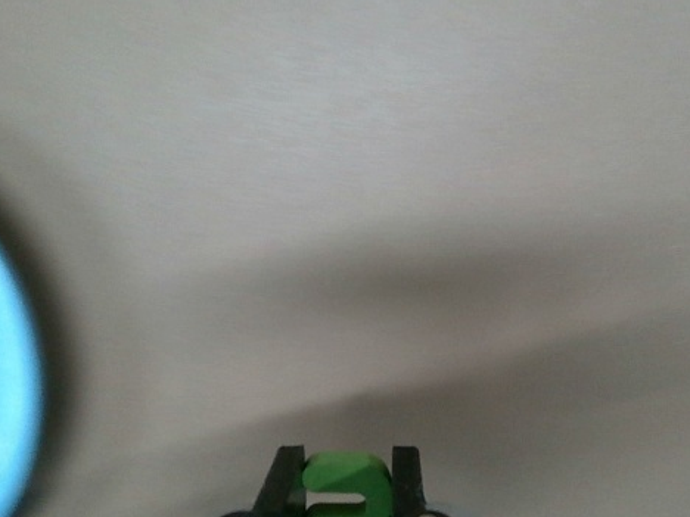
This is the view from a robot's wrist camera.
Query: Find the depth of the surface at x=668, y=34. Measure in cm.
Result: The surface at x=668, y=34 sits about 19.8 cm away.
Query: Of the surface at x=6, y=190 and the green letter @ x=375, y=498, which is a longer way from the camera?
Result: The surface at x=6, y=190 is more distant.
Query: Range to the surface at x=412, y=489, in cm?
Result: I'd estimate 13.4 cm.
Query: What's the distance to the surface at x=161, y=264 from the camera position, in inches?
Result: 8.7 in, roughly.
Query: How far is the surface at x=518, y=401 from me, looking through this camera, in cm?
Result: That's 21.9 cm.
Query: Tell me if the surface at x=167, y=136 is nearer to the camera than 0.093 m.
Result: Nope
